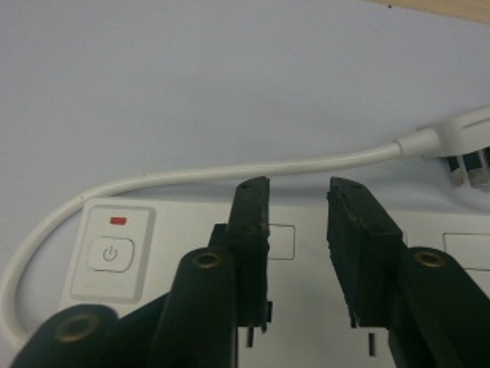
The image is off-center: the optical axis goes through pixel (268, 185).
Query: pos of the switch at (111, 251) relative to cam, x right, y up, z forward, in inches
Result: (-2.5, -1.1, 5.5)
